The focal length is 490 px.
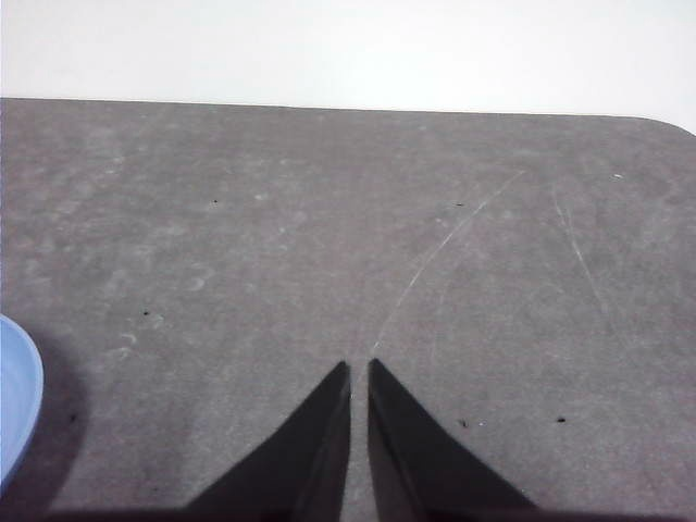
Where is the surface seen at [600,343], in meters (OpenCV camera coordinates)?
(0.156, 0.054, 0.315)

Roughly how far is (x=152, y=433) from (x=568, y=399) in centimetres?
22.0

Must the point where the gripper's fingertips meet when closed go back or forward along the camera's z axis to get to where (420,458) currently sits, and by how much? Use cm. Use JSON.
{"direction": "back", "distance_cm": 4.5}

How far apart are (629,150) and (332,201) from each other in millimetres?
410

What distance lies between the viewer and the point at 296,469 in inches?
2.98

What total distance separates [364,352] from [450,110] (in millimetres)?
500

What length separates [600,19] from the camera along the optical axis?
0.638 metres

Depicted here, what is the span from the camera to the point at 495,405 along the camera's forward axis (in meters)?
0.268

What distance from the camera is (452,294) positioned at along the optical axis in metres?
0.349

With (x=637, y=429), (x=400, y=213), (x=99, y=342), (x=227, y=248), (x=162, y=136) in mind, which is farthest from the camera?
(x=162, y=136)

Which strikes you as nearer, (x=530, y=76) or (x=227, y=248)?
(x=227, y=248)

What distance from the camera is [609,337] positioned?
1.050ft

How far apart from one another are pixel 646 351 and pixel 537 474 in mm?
131

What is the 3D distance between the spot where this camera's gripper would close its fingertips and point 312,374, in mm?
162

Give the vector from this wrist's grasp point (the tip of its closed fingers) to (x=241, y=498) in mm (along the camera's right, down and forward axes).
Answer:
(-17, 4, -54)

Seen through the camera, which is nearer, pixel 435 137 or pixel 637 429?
pixel 637 429

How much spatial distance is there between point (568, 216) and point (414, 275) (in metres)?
0.187

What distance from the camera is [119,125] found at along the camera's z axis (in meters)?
0.593

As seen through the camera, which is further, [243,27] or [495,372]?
[243,27]

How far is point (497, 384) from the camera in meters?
0.281

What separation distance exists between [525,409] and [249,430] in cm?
14.7

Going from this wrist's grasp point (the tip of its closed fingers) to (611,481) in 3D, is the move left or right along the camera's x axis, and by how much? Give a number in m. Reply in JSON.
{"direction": "right", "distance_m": 0.120}

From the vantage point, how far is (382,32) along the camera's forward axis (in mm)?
639

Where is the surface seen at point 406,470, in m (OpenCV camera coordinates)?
(0.008, 0.032, 0.076)

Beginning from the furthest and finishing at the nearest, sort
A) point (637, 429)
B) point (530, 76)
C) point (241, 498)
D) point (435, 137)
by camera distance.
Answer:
1. point (530, 76)
2. point (435, 137)
3. point (637, 429)
4. point (241, 498)

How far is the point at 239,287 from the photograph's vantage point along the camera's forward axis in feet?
1.118

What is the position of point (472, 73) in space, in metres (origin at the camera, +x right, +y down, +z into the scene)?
(0.158, -0.254, 0.670)
